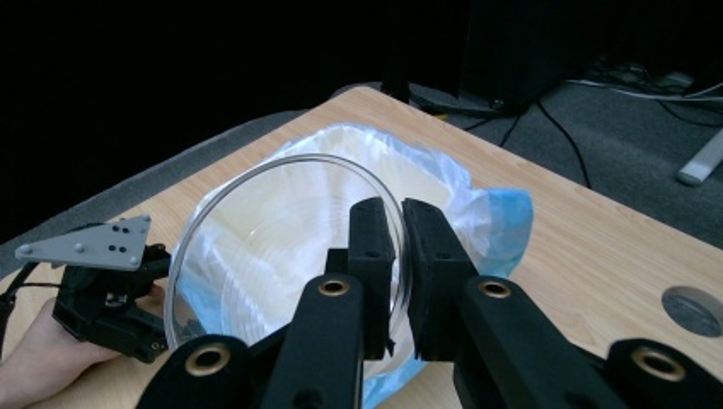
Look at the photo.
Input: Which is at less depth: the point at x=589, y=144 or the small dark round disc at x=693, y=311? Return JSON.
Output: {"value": "small dark round disc at x=693, y=311"}
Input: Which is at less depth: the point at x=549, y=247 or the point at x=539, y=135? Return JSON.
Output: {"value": "point at x=549, y=247"}
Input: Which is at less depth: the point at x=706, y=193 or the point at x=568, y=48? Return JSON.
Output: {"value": "point at x=706, y=193"}
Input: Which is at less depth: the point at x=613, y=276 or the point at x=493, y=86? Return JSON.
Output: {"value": "point at x=613, y=276"}
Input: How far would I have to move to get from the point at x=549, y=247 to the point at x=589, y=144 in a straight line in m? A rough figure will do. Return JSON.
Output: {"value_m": 1.3}
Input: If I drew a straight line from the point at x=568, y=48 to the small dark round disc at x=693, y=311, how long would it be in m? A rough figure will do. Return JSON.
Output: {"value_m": 1.6}
